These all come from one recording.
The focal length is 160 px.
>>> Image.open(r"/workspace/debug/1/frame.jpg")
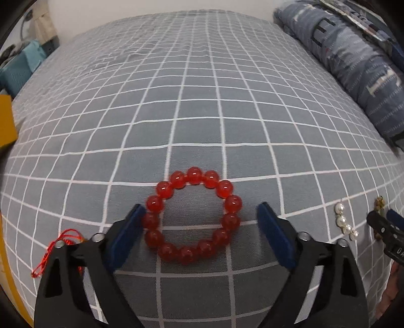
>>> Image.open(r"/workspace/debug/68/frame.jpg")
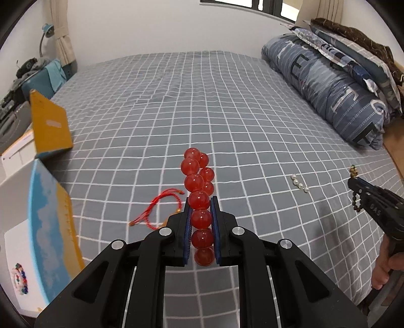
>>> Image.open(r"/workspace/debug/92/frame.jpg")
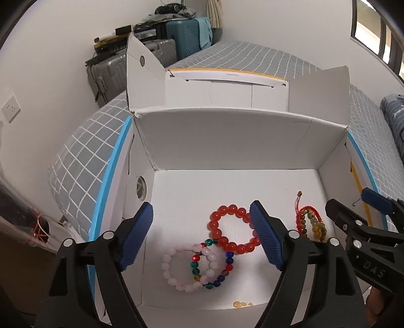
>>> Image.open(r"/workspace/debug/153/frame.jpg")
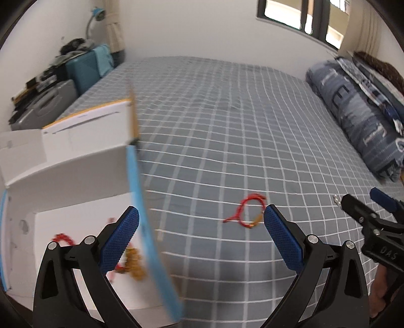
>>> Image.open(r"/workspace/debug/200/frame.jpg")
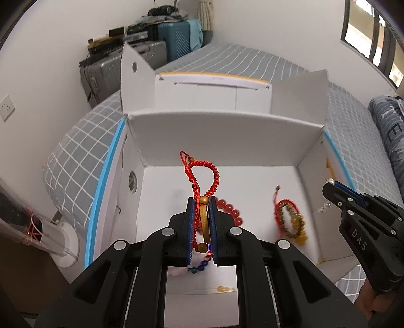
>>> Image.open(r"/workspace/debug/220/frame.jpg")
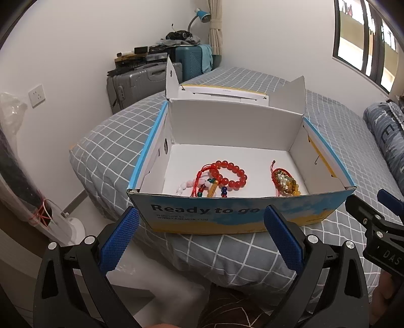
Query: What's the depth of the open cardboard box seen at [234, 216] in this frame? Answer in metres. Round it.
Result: 0.18 m.
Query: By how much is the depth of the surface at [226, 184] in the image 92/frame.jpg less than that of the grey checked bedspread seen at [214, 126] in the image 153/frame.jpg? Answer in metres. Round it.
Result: 0.22 m.
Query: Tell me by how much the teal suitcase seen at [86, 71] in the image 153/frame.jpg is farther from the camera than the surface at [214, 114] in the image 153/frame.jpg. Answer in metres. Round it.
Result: 0.11 m.
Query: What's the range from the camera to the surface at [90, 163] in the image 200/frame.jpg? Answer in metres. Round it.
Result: 0.28 m.
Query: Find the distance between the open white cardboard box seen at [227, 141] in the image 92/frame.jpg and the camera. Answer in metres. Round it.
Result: 0.21 m.
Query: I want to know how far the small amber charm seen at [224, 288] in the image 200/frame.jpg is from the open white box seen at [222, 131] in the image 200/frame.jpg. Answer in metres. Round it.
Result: 0.24 m.
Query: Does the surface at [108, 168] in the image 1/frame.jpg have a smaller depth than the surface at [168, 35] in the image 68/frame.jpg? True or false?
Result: True.
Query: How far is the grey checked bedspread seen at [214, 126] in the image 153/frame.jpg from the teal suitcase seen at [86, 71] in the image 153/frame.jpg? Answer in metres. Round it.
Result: 0.91 m.
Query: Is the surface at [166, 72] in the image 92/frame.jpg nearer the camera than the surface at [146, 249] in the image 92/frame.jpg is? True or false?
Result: False.
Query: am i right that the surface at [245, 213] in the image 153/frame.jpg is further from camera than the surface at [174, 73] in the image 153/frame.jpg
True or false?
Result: False.
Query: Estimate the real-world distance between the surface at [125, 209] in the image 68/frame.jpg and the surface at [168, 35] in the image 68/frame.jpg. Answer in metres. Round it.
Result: 1.07 m.
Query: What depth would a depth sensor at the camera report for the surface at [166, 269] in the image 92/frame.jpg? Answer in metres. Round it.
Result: 0.17 m.
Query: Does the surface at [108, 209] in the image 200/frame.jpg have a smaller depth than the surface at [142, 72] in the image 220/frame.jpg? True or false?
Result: True.
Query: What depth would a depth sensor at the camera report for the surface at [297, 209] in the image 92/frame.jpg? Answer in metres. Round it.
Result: 0.22 m.
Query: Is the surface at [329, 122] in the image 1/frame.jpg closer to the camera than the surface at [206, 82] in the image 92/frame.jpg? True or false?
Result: True.
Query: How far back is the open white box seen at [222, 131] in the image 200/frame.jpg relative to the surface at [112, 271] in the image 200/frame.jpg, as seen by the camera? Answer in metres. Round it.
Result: 0.18 m.
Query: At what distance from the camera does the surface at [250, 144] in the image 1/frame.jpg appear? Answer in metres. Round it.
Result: 0.15 m.
